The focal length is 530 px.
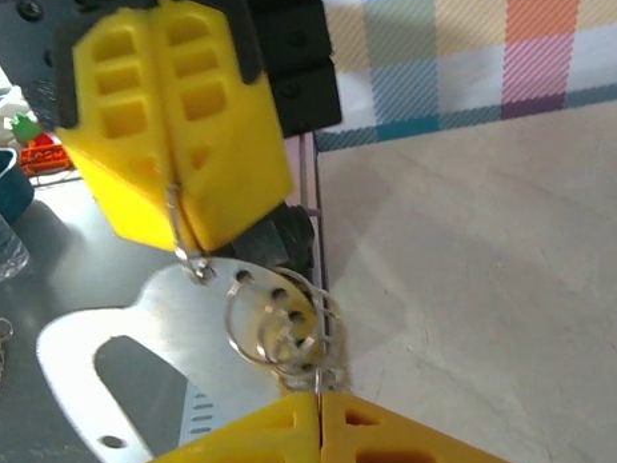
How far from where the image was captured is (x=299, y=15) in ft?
0.55

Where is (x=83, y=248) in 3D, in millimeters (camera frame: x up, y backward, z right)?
(-21, -646, -277)

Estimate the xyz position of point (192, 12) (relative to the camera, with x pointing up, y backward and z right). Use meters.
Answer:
(0.055, -0.131, -0.029)

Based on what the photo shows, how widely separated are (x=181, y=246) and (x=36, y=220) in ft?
2.25

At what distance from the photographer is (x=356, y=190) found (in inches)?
24.71

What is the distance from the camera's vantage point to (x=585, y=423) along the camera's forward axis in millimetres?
385

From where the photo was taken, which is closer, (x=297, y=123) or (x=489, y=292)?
(x=297, y=123)

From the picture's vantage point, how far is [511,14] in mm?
634

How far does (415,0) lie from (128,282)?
0.47 meters

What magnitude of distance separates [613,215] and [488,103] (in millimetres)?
263

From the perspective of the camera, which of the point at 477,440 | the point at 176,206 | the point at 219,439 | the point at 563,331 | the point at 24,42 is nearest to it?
the point at 219,439

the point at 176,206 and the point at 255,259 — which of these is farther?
the point at 255,259

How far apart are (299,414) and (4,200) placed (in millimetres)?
714

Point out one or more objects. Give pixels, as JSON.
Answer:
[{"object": "key", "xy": [317, 372]}]

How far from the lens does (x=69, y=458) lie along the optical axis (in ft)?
1.46

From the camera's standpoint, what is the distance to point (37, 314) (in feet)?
1.90

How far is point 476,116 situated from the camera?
2.404 feet

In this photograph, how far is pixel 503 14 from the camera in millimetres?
634
